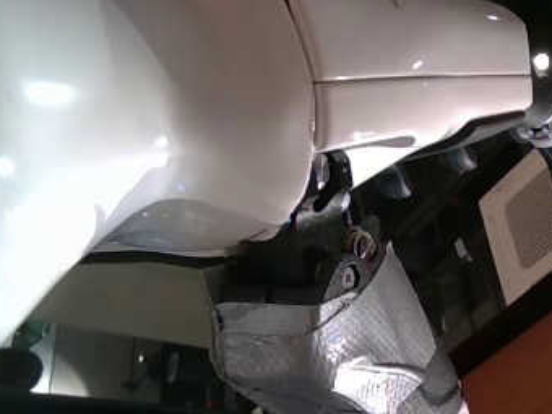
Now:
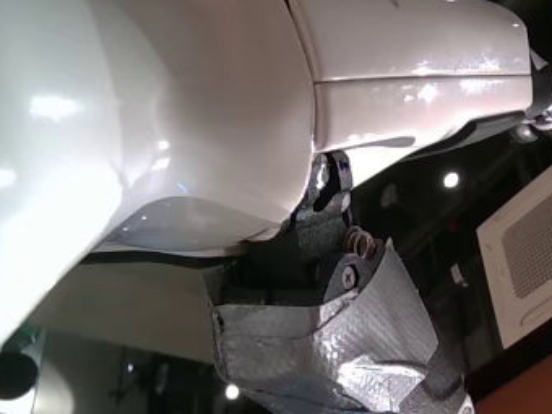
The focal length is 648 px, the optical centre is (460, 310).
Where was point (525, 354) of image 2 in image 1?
[528, 311]
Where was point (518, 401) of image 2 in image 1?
[524, 359]
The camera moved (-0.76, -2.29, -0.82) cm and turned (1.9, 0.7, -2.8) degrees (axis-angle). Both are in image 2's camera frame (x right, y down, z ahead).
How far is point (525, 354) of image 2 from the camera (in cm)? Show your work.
Same point in image 1: (528, 311)
Lens distortion: small
Corrected for the turn = (528, 311) rotated by (-1.9, -0.7, 2.8) degrees = (519, 336)
Shift in y = 336 - 354 = -18 px
Pixels from centre = 336 - 310 = 26 px
Depth = (focal length × move down - pixels from centre × move ahead) / shift = (648 × (-2.29) - 26 × (-0.82)) / (-18) = (-1483.92 - (-21.32)) / (-18) = -1462.6 / (-18) = 81.3 cm
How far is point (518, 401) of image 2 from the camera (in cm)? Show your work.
Same point in image 1: (524, 359)
Lens distortion: small
Corrected for the turn = (524, 359) rotated by (-1.9, -0.7, 2.8) degrees = (513, 383)
Shift in y = 383 - 401 = -18 px
Pixels from centre = 383 - 310 = 73 px
Depth = (focal length × move down - pixels from centre × move ahead) / shift = (648 × (-2.29) - 73 × (-0.82)) / (-18) = (-1483.92 - (-59.86)) / (-18) = -1424.06 / (-18) = 79.1 cm
